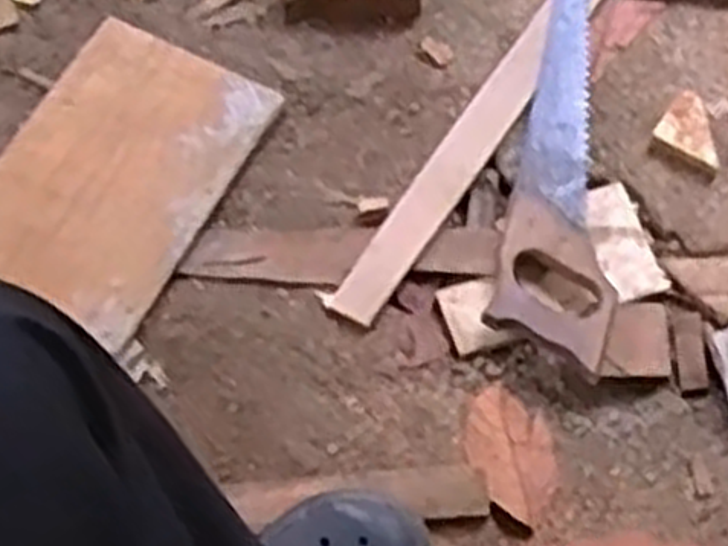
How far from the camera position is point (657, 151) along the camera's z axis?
99.6cm

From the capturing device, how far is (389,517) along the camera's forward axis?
744mm

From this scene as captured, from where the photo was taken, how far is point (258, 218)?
3.287 feet

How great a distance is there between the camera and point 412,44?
42.12 inches

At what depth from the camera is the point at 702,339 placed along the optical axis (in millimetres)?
930

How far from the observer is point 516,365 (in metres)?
0.93

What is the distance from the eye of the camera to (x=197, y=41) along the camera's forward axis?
1.08 meters

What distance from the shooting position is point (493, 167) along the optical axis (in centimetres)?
99.9

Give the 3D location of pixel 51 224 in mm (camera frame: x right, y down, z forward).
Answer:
(-238, -34, 988)

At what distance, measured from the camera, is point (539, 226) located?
95.6 centimetres

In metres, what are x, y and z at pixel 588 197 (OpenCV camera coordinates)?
(0.184, -0.060, 0.982)

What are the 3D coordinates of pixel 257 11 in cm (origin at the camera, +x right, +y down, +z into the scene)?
(-8.7, -22.2, 109.8)
